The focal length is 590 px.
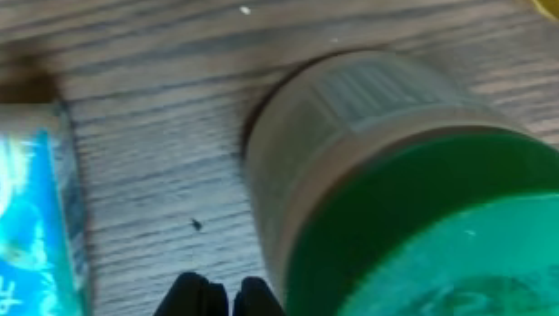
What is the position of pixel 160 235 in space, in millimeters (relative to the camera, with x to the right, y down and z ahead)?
(-36, 23, 179)

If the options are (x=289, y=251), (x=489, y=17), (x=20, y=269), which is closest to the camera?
(x=289, y=251)

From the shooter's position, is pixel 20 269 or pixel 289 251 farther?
pixel 20 269

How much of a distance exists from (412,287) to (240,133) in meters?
0.09

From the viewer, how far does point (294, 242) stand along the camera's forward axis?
0.11m

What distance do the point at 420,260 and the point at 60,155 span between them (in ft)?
0.30

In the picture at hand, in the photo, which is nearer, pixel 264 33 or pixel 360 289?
pixel 360 289

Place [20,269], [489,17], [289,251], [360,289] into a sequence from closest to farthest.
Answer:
[360,289], [289,251], [20,269], [489,17]

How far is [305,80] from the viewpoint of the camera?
15.6 centimetres

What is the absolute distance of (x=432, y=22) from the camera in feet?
0.54

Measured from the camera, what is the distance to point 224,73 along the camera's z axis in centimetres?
16.1

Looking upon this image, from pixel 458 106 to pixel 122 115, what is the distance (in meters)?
0.09

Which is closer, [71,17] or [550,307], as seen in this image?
[550,307]

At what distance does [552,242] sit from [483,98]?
9.0 cm

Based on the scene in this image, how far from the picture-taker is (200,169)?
17.2 centimetres

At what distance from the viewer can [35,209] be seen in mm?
140

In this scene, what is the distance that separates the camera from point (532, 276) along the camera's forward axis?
0.10 meters

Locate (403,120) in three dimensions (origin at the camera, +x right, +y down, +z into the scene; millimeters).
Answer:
(24, -7, 117)

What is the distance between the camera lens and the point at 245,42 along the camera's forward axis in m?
0.16

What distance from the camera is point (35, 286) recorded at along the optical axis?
0.488ft

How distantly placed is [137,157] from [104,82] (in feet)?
0.08

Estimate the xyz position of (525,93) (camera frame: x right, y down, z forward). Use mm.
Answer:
(72, -20, 180)

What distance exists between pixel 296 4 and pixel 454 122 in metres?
0.06
